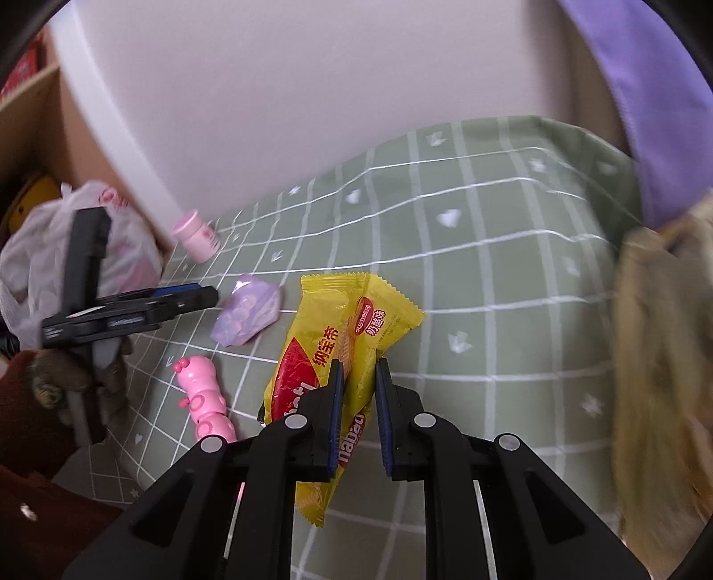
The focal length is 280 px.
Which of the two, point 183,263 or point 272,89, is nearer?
point 272,89

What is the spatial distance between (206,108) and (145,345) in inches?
12.52

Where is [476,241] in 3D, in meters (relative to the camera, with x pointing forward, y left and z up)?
(0.180, -0.085, 0.042)

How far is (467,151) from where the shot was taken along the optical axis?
19.8 centimetres

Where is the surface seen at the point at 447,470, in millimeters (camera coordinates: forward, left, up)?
(56, -23, -42)

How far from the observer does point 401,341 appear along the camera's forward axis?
0.182m

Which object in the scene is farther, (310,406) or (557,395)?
(557,395)

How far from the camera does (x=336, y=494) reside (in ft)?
0.435

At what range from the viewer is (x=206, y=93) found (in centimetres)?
23.8

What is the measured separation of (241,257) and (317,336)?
219 mm

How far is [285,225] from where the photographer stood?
307 millimetres

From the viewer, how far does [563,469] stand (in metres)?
0.097

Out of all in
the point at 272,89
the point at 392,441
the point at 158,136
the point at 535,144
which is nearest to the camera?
the point at 392,441

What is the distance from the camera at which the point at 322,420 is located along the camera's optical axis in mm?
81

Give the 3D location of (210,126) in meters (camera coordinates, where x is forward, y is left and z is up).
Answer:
(0.281, 0.198, 0.235)

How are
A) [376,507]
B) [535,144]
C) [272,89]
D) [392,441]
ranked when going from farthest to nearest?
[272,89] > [535,144] > [376,507] > [392,441]

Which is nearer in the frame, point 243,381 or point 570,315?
point 570,315

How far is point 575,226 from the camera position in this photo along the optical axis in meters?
0.145

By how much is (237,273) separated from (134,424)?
0.214m

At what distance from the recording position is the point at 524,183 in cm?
16.5

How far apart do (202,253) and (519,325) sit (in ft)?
1.218

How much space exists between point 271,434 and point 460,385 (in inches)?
4.73

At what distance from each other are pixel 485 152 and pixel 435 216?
77mm
